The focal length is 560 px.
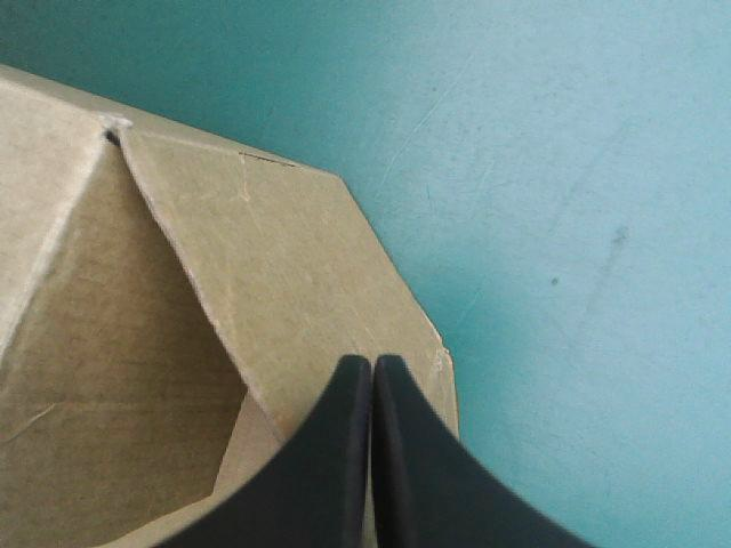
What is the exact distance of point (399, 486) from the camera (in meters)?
0.073

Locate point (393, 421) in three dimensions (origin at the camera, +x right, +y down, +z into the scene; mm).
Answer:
(5, 28, 90)

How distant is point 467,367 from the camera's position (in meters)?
0.287

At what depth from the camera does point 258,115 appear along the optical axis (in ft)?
1.012

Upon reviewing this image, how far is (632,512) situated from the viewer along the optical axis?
27.2cm

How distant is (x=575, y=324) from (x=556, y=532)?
0.232 meters

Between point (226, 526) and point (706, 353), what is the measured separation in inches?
10.74

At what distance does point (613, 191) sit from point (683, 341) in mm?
79

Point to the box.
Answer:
(264,250)

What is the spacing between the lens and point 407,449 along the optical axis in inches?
3.24

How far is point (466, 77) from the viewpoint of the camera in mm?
291

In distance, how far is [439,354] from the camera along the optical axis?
0.275m

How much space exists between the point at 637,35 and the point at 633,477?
0.214 meters

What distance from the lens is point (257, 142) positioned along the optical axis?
30.9 centimetres

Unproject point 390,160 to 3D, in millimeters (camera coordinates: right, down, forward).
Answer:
(14, -46, 296)
